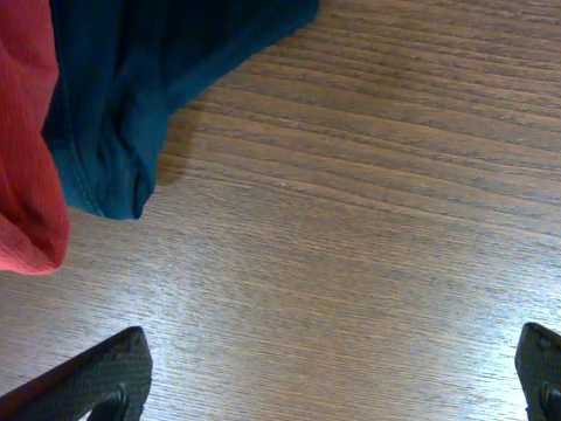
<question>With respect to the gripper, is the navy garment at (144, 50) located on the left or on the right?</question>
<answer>My answer: left.</answer>
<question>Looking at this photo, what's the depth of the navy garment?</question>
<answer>Approximately 12.1 cm.</answer>
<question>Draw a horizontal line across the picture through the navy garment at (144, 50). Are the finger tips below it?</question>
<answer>Yes.</answer>
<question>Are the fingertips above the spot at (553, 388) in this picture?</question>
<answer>Yes.</answer>
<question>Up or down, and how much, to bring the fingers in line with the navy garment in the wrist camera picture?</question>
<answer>The navy garment is 6.5 cm up.</answer>
